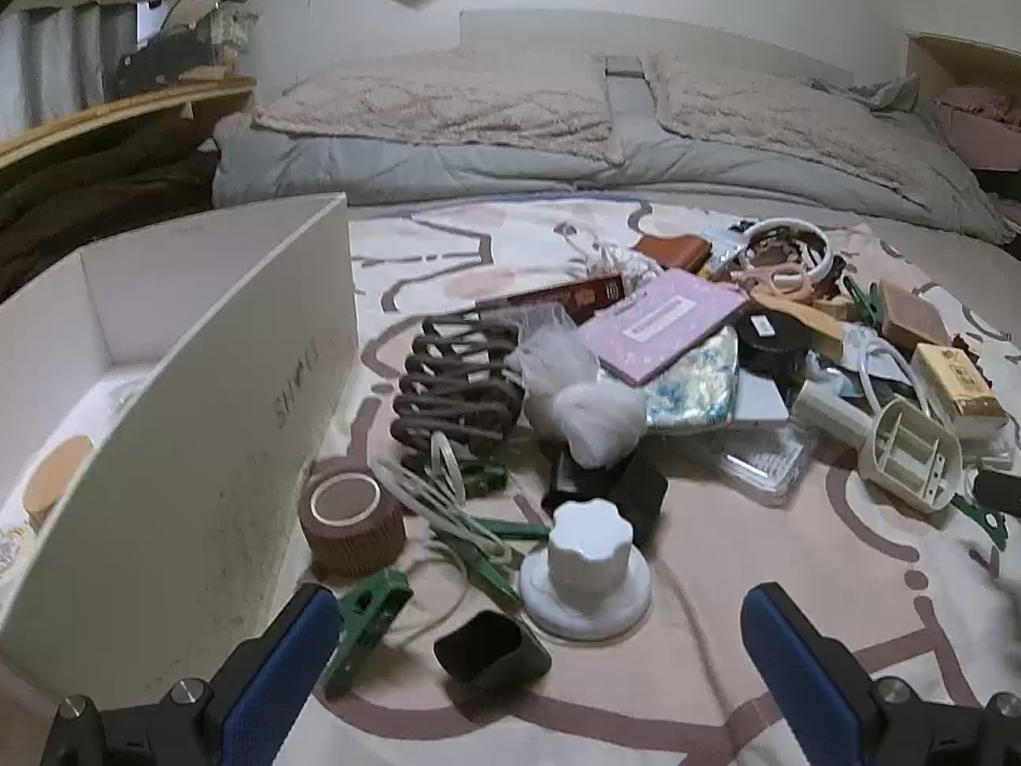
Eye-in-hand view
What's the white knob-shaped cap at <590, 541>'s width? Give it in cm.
Looks like 2.9 centimetres.
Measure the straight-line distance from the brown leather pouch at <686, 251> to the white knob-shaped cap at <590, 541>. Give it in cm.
Around 29.2 centimetres, point to point.
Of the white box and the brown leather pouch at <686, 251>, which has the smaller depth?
The white box is the nearer one.
